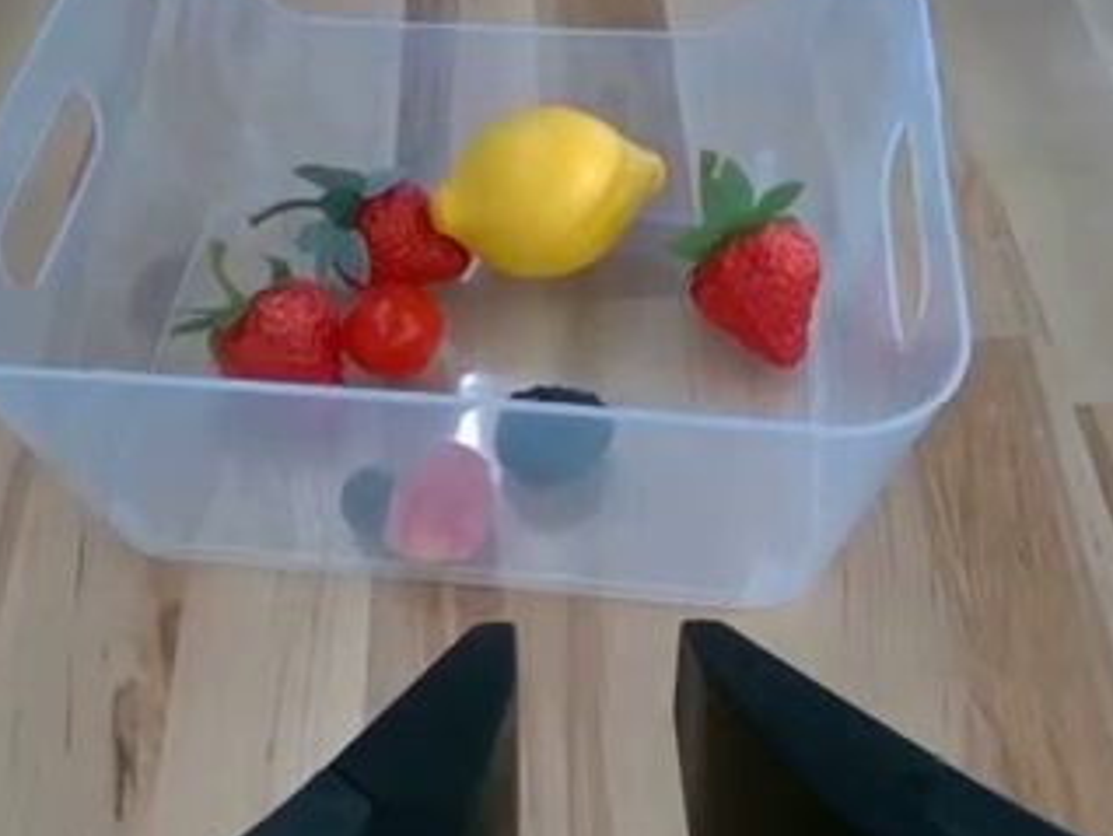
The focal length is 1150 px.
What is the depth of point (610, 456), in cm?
21.3
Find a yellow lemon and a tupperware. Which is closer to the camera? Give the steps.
Yellow lemon: pixel (547, 187), depth ≈ 27.6 cm
Tupperware: pixel (229, 89), depth ≈ 34.2 cm
Comparison: 27.6 < 34.2
Answer: yellow lemon
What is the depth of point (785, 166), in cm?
33.4
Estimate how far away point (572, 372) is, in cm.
30.1
